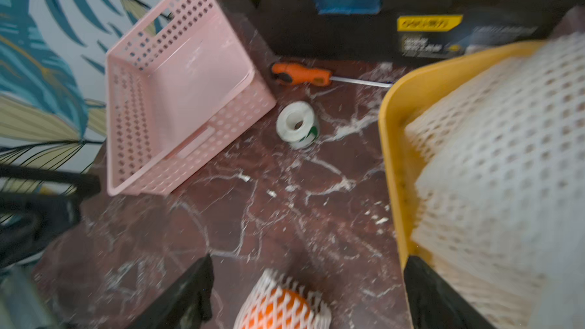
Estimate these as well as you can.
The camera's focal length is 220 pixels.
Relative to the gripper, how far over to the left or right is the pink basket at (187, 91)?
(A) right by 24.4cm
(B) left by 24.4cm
(B)
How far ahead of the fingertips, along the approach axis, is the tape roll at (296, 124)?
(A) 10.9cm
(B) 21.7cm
(B)
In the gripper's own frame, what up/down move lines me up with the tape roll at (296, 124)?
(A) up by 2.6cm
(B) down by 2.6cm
(B)
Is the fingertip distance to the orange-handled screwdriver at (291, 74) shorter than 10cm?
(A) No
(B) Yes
(A)
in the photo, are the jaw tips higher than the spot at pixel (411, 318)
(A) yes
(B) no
(A)
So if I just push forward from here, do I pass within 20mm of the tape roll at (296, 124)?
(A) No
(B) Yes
(A)
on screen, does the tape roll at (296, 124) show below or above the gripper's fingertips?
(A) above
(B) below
(A)
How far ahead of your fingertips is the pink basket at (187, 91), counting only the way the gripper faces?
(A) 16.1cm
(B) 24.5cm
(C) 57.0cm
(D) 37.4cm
(D)
